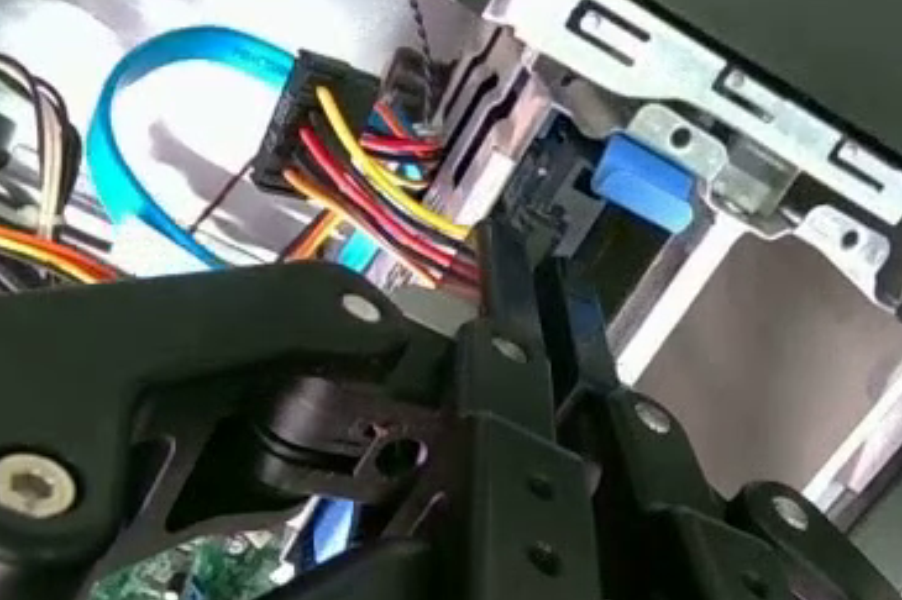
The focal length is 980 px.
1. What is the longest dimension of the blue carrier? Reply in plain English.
The longest visible dimension of the blue carrier is 0.017 meters.
